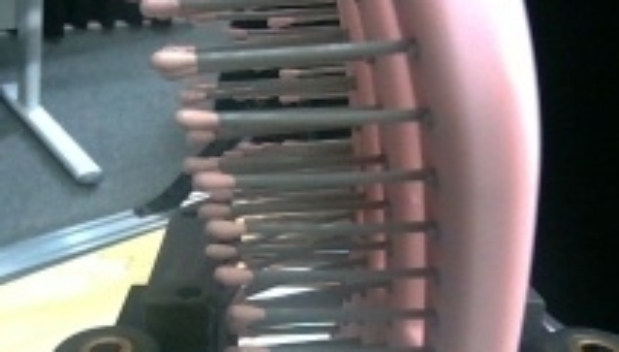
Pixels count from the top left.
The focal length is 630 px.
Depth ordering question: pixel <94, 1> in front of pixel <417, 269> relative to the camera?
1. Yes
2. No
2
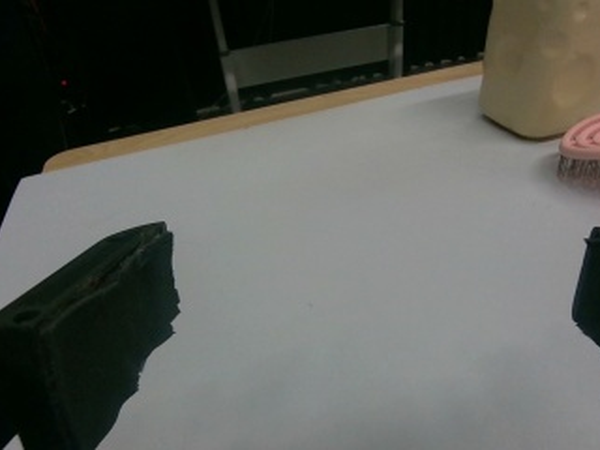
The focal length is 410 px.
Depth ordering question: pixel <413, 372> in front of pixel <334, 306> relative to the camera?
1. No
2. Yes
2
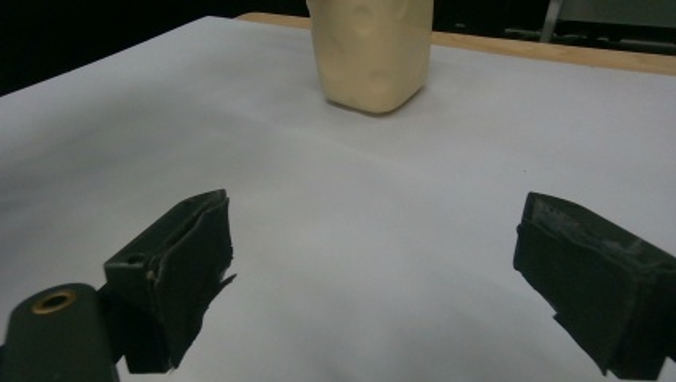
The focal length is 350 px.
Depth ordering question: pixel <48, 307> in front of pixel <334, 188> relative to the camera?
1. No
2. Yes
2
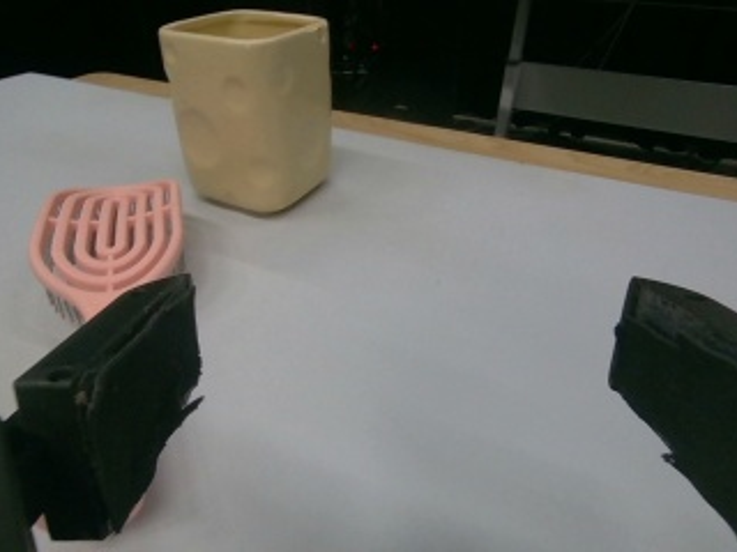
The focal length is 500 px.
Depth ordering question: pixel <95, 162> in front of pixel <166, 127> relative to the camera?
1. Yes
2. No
1
